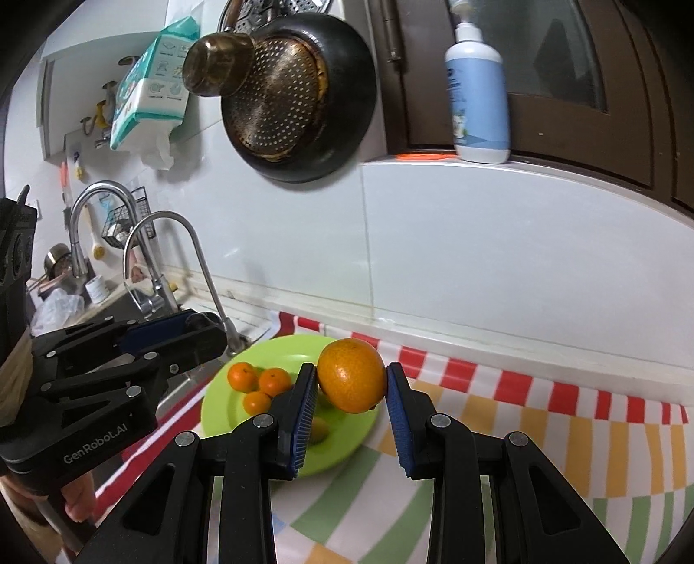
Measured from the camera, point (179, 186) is 17.5 inches away.
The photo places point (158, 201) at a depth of 20.5 inches.
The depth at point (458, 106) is 7.6 inches.
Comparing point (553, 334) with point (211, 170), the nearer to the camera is point (553, 334).
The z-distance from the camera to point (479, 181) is 8.4 inches.
